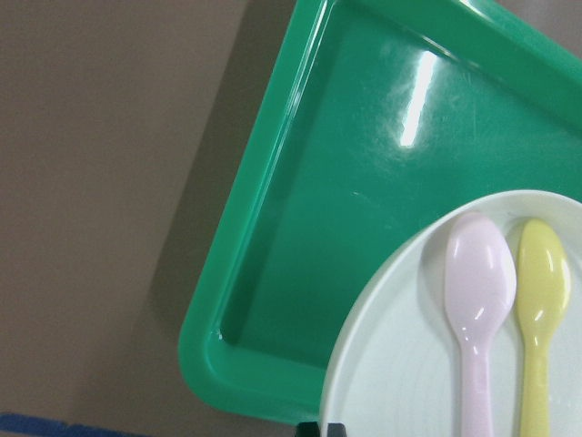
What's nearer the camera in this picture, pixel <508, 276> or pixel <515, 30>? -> pixel <508, 276>
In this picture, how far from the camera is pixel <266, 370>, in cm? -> 24.0 cm
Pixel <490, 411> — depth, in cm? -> 16.5 cm
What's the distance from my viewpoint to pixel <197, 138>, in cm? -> 22.8 cm
